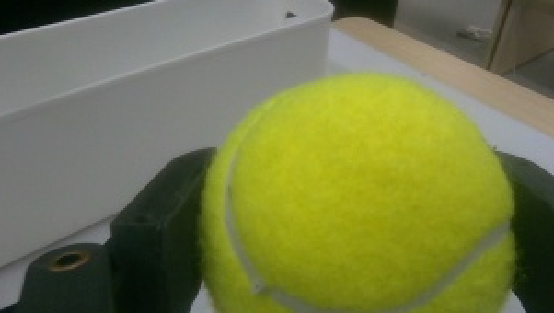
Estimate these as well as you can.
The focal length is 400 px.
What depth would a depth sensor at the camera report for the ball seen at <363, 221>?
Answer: Roughly 6.1cm from the viewpoint.
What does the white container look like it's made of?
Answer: Smooth, hard plastic
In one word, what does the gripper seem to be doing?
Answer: Grasping
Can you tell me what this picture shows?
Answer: A dark gripper is holding a bright yellow tennis ball next to a white bin on a table.
